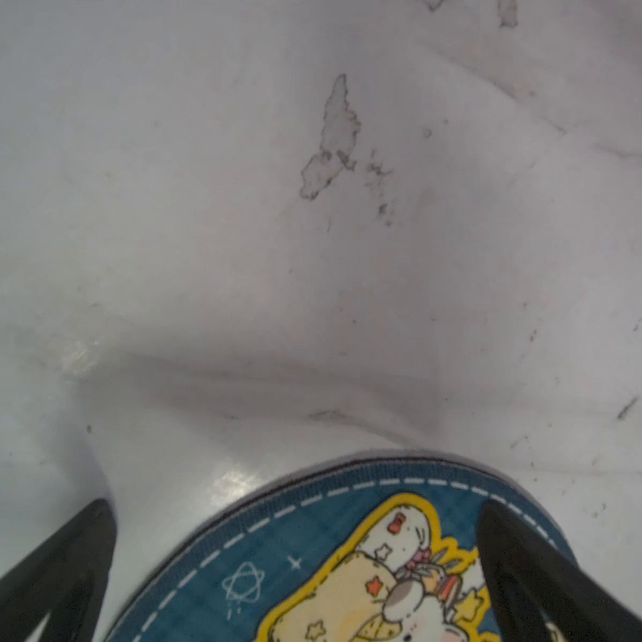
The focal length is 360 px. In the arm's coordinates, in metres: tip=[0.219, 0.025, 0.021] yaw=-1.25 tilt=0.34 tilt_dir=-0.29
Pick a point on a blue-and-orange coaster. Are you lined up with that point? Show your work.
Blue-and-orange coaster: pixel (342, 558)
Where the gripper would land: (299, 507)
Offset right in the picture ≈ 0.012 m
Offset up in the picture ≈ -0.018 m
Picture right, in the arm's axes = (cos(yaw), sin(yaw)) = (cos(-1.25), sin(-1.25)) = (0.315, -0.949)
Picture up, in the arm's axes = (-sin(yaw), cos(yaw)) = (0.949, 0.315)
Move = offset right * picture right + offset up * picture up = 0.012 * (0.315, -0.949) + (-0.018) * (0.949, 0.315) = (-0.013, -0.017) m
Goal = tip + move = (0.219, 0.025) + (-0.013, -0.017) = (0.206, 0.008) m
Length of the move = sqrt((-0.013)^2 + (-0.017)^2) = 0.021 m
Lined up (within 0.02 m)? 0.021 >= 0.02, so no
